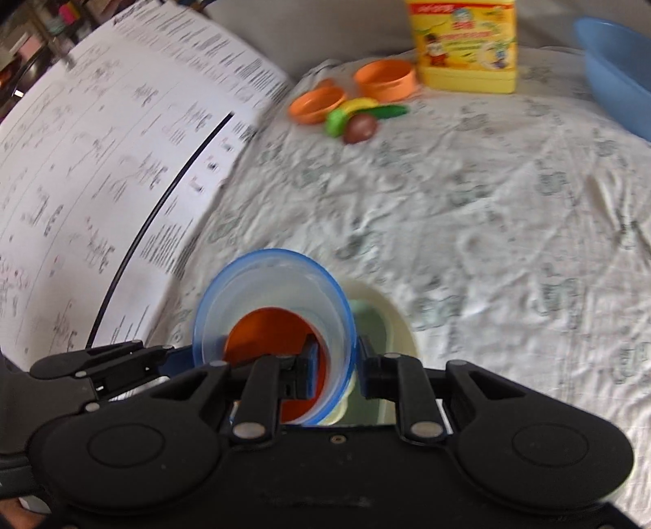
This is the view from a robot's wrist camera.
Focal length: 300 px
how far between pixel (234, 22) and pixel (184, 122)
Give it in cm. Format: JSON
Answer:
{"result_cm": 32.0}
Can you estimate how far pixel (562, 77) is from pixel (400, 217), in cm? Format: JSON
Answer:
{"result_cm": 39.6}
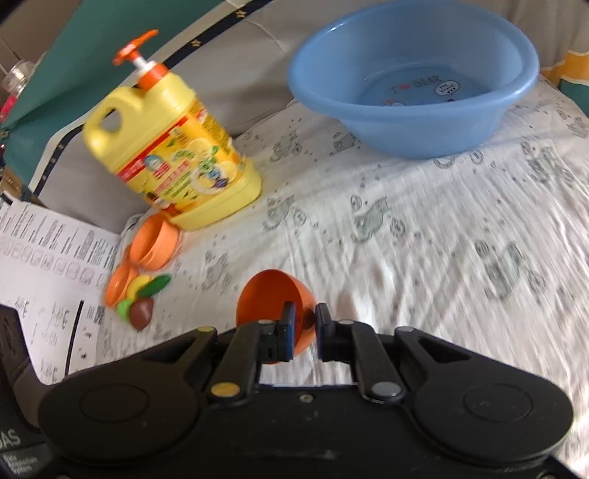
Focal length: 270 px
how far between pixel (232, 195) and pixel (433, 397)
Give it in cm. Format: JSON
Answer:
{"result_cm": 32.1}
Can you estimate how far pixel (270, 315) is from pixel (487, 198), in cm? Format: JSON
Answer:
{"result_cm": 20.5}
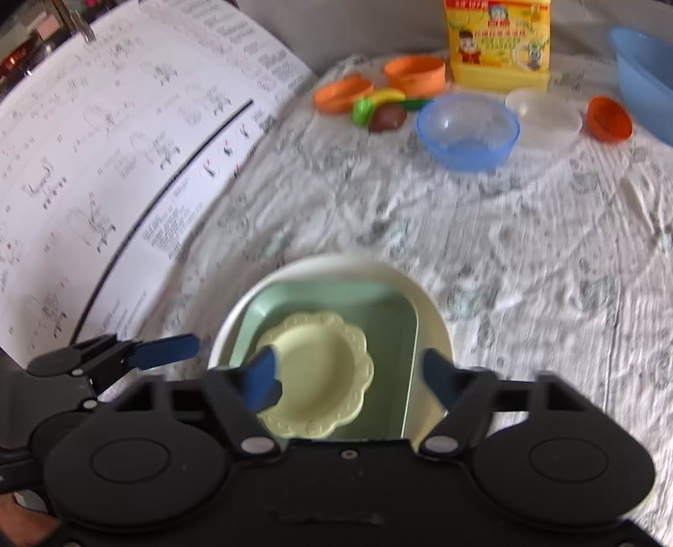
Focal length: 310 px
how far between pixel (326, 154) and pixel (342, 307)
Give it in cm. Format: JSON
Answer:
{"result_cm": 21.8}
Can you estimate how far pixel (149, 236) is from pixel (489, 264), in cm? Format: JSON
Answer:
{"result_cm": 40.9}
